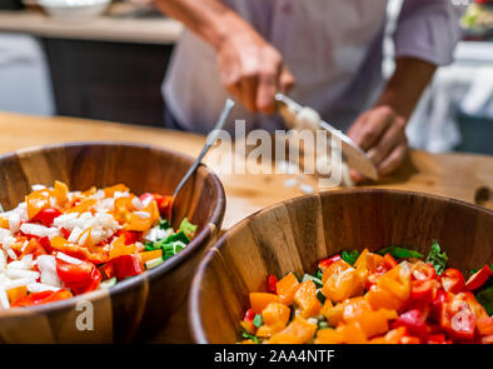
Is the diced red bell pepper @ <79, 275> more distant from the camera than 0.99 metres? no
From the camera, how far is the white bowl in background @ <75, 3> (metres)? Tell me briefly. It's 2.22 metres away.
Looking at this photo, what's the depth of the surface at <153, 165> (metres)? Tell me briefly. Maybe 0.98 metres.
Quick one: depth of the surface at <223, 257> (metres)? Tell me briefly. 0.74 metres from the camera.
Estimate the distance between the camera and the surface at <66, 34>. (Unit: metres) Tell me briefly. It's about 2.19 metres away.
